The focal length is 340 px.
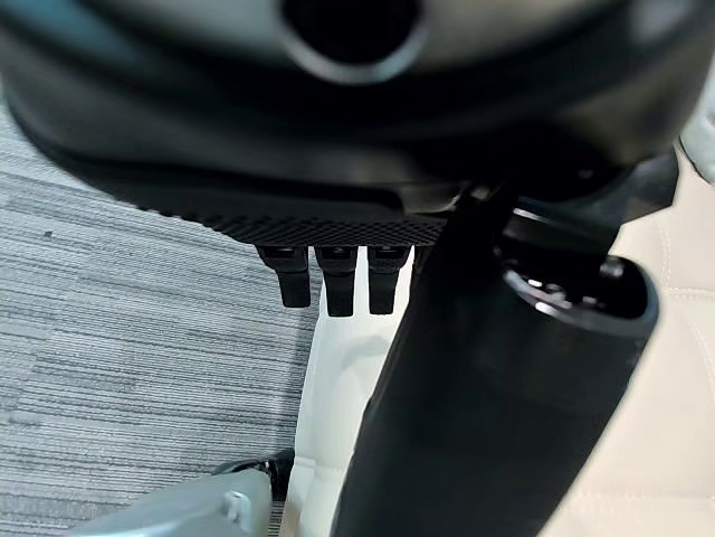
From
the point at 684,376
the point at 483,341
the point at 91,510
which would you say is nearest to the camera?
the point at 483,341

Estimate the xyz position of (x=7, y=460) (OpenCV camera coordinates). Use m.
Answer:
(-0.562, 0.273, 0.504)

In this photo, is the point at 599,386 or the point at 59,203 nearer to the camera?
the point at 599,386

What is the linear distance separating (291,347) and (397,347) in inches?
23.28

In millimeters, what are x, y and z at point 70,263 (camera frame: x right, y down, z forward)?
(-528, -33, 590)

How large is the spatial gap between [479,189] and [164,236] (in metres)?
0.71

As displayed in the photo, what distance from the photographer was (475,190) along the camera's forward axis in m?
0.06

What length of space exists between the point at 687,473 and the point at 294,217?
0.34 metres

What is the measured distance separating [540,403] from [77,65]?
87 mm

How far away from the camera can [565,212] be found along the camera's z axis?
6.0cm

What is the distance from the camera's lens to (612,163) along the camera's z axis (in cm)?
6.1

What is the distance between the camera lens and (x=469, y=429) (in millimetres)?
66

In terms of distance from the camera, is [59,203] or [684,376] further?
[59,203]

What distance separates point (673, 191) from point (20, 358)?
80.2 centimetres

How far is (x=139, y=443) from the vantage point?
0.55 meters

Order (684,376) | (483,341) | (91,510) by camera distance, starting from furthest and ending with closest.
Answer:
(91,510), (684,376), (483,341)

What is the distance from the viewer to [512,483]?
0.07m

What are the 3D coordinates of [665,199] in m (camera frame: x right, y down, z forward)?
(0.058, -0.016, 0.067)

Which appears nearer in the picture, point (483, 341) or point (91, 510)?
point (483, 341)

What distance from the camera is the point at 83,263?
594 millimetres

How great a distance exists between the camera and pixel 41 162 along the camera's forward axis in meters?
0.62

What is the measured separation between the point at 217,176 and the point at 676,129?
84 mm

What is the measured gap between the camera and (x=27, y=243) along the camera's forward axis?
0.58m
